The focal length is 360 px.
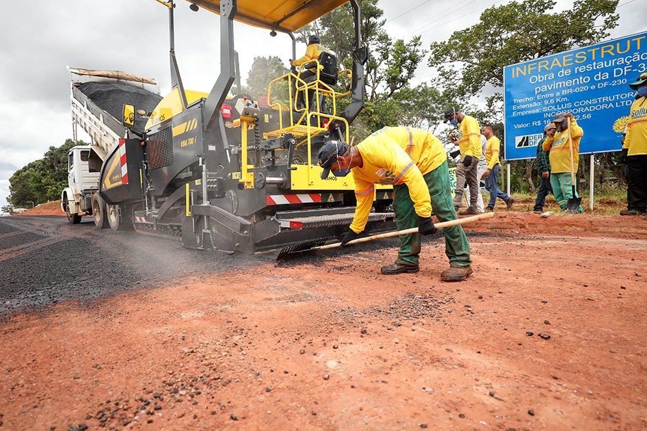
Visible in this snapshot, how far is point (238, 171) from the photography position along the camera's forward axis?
4.42m

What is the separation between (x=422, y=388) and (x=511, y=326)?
96cm

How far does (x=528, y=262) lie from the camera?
3.87m

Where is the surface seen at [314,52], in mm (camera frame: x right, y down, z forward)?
(-137, -2219, 4914)

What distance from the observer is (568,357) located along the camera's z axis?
177cm

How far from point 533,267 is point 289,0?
4.69 metres

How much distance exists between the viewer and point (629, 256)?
3.97m

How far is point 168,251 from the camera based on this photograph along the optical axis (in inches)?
197

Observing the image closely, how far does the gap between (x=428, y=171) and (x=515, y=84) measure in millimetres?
7963

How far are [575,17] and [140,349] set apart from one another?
1838 centimetres

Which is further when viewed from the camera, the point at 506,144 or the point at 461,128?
the point at 506,144

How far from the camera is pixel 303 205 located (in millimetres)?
4538

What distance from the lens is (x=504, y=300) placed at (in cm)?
266

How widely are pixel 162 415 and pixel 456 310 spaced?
74.5 inches

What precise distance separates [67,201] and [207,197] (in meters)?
10.1

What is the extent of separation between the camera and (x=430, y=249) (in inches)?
187

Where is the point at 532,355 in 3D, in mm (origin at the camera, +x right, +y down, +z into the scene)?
(1023, 688, 1801)

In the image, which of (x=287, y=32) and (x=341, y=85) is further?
(x=341, y=85)

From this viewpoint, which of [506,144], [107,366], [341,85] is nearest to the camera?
[107,366]

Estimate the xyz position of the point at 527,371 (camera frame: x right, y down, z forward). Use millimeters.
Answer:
(907, 701, 1641)

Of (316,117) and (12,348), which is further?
(316,117)

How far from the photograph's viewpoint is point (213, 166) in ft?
15.7

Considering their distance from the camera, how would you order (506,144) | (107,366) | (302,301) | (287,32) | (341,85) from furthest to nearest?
1. (341,85)
2. (506,144)
3. (287,32)
4. (302,301)
5. (107,366)
